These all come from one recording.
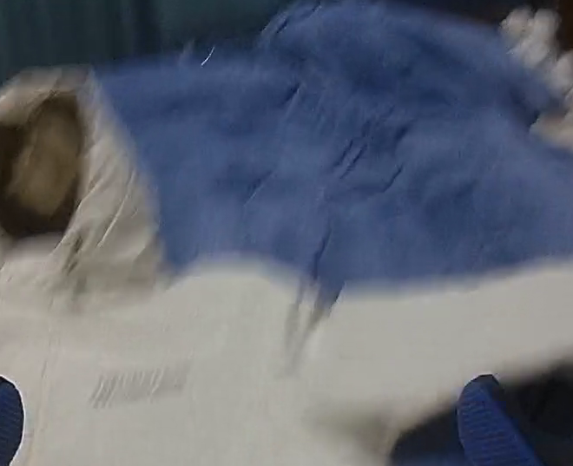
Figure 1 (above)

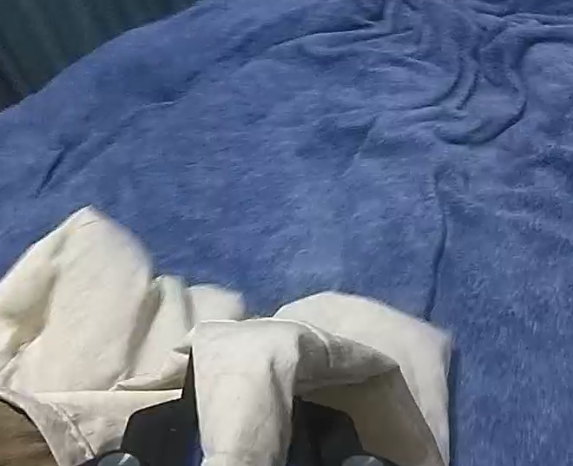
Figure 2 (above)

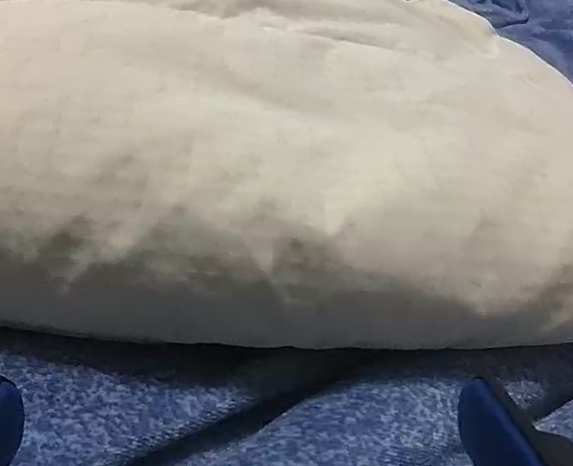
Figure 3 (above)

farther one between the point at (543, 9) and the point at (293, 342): the point at (543, 9)
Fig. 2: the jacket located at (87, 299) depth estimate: 37.2 cm
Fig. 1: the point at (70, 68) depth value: 235.1 cm
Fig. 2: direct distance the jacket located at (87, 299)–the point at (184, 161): 38.4 cm
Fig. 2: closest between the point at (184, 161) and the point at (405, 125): the point at (405, 125)
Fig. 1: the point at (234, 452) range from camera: 34.5 cm
